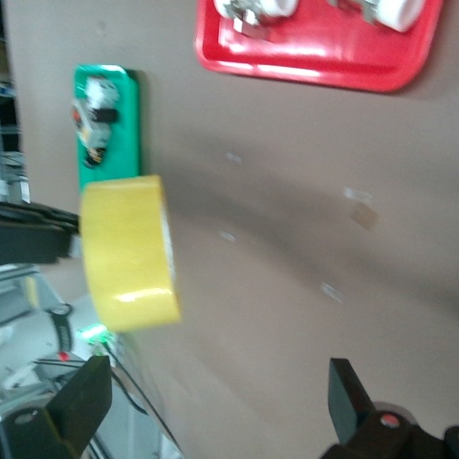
How far is the tape @ (127, 257) from where the picture was taken, in centimetres? Leave out the unit.
Answer:
29.9
How far must the fingertips go to be at the plain red tray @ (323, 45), in centimetres? Leave out the unit.
Answer:
38.3
Which way is the tape @ (127, 257), left or right of the gripper jaws?
Answer:
left
